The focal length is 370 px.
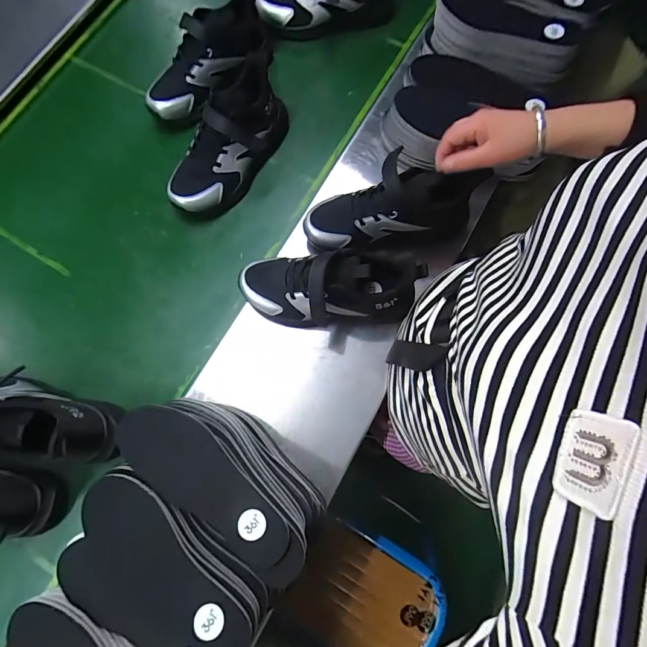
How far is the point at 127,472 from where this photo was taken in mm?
377

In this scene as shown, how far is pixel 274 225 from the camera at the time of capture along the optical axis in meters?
0.58

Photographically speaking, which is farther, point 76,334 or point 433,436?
point 76,334

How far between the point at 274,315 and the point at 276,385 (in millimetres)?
728

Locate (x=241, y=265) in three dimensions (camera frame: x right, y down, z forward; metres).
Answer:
(-0.126, -0.090, 0.568)

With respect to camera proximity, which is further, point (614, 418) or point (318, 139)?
point (318, 139)

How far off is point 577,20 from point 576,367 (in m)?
0.61

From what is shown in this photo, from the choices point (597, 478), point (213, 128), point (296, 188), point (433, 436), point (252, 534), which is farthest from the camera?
point (296, 188)

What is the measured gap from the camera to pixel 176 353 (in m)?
0.55

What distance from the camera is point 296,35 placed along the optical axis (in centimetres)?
66.5

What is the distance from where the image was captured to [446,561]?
0.89 m

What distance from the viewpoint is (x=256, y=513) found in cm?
36.2

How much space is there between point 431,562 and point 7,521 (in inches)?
33.86

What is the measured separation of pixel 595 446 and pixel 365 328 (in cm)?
37.6

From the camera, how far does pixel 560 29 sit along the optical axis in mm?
526

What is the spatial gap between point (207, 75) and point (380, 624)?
3.154 feet

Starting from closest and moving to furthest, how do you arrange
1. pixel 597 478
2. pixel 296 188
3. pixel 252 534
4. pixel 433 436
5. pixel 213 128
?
pixel 597 478
pixel 252 534
pixel 433 436
pixel 213 128
pixel 296 188

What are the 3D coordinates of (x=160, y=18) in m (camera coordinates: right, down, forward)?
(-0.312, -0.582, 0.701)

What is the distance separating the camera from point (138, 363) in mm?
546

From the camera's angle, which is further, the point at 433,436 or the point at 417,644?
the point at 417,644

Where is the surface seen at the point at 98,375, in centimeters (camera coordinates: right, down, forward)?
(-32.9, 7.6, 53.5)

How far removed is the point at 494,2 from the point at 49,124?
0.75 meters

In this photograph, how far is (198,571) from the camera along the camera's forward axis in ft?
1.17
